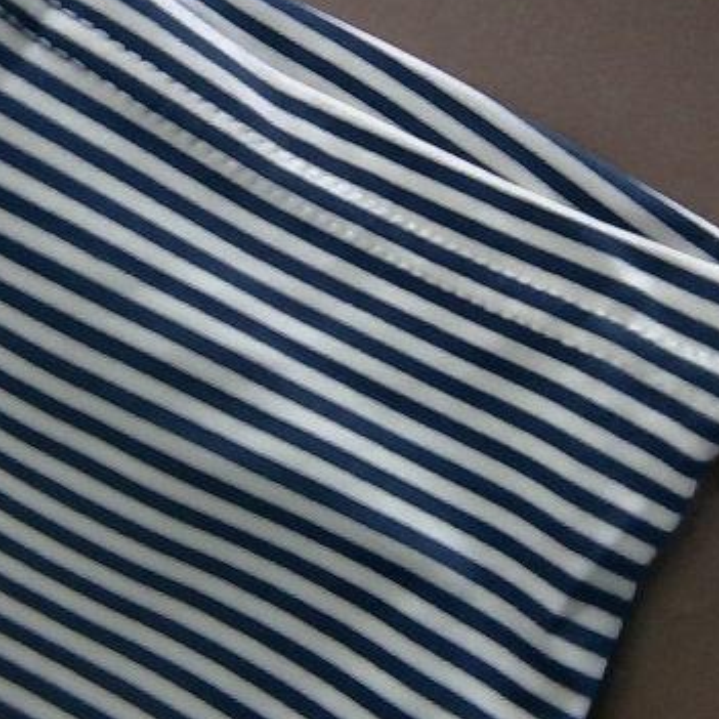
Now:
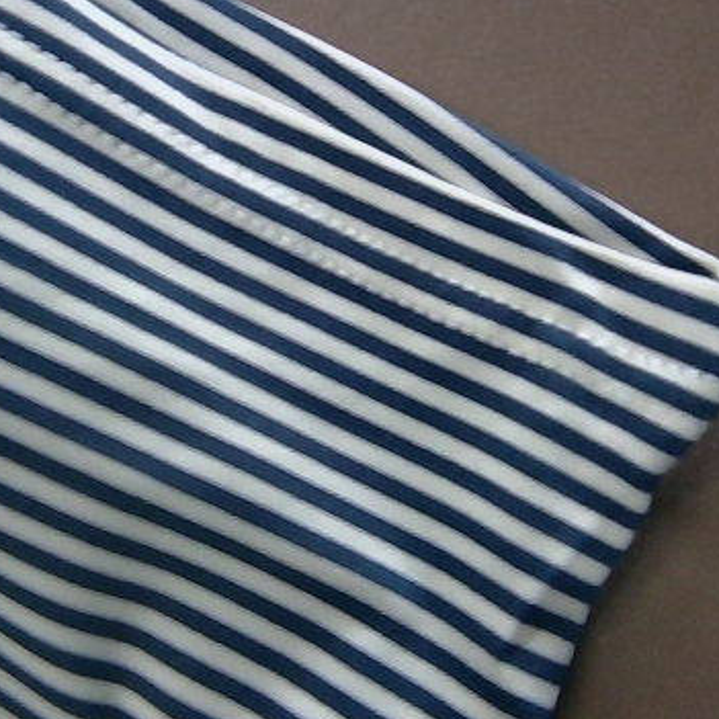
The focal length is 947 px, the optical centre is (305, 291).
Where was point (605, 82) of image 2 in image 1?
[693, 75]
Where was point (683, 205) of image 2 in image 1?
out of view
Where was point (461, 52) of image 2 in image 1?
[553, 48]
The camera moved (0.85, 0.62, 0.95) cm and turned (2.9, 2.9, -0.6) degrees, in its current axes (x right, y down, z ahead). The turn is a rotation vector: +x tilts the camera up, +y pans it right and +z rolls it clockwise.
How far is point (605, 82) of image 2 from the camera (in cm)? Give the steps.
Match in image 1: (693, 75)
Lens distortion: small
With the camera's turn undone = (693, 75) rotated by (-2.9, -2.9, 0.6) degrees = (636, 132)
Parallax in y = 132 - 82 = 50 px
Pixels from centre = 132 - 291 = -159 px
Depth = (focal length * move down - pixels from centre * move ahead) / parallax = (947 * 0.62 - (-159) * 0.95) / 50 = (587.14 - (-151.05)) / 50 = 738.19 / 50 = 14.8 cm
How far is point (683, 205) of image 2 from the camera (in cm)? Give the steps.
Match in image 1: out of view, so can't triangulate
Estimated depth: about 15.0 cm
